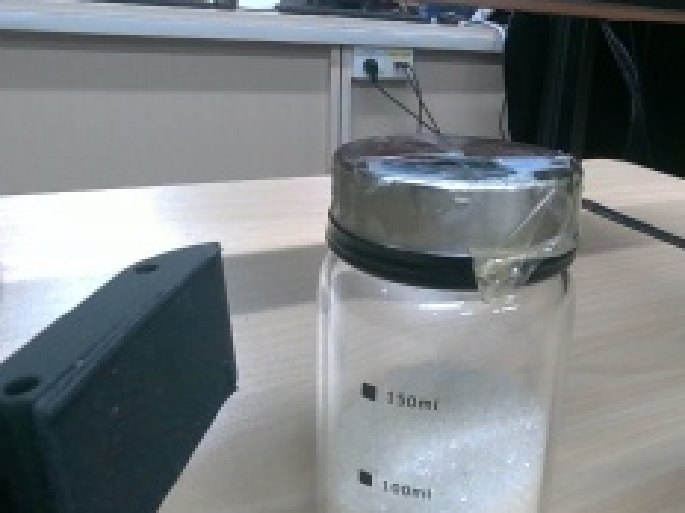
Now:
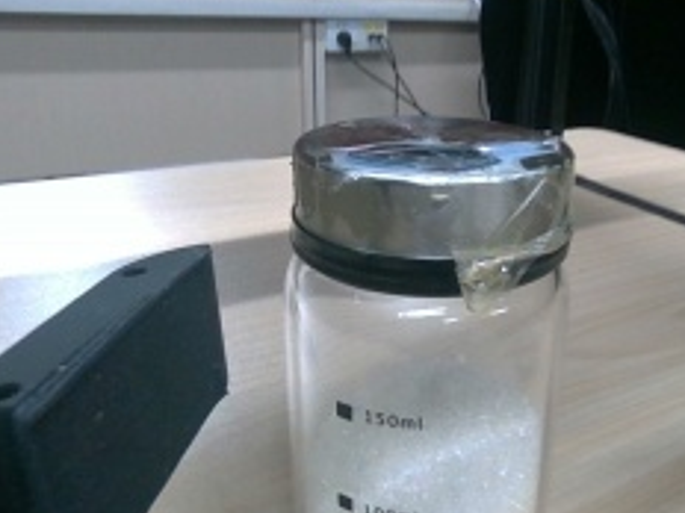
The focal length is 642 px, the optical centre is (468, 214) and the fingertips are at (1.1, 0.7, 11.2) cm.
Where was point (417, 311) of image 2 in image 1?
[437, 303]
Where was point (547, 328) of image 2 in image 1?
[554, 330]
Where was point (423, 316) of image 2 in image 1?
[442, 309]
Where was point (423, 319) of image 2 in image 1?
[442, 311]
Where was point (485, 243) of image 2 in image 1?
[500, 243]
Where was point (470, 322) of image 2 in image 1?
[484, 316]
